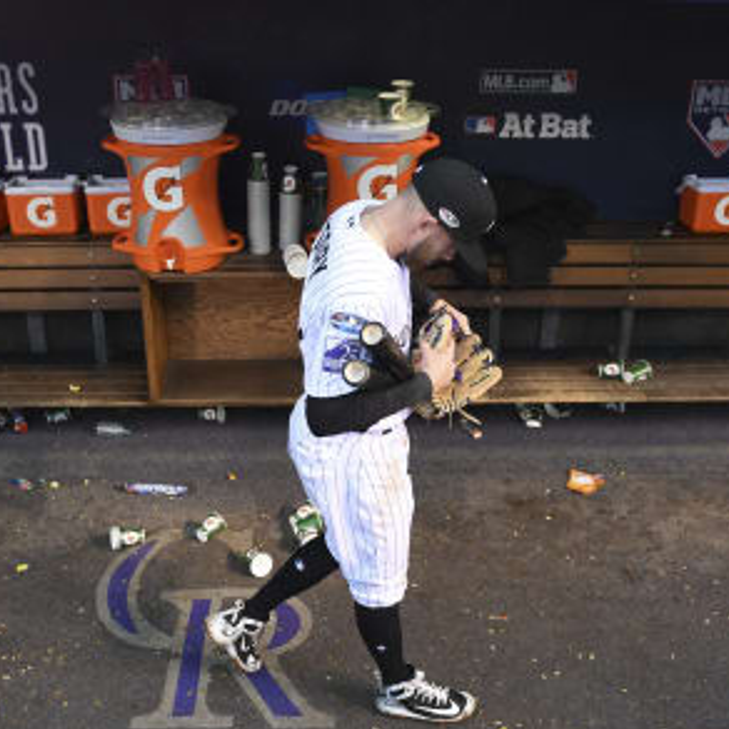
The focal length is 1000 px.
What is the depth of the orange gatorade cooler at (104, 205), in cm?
554.7
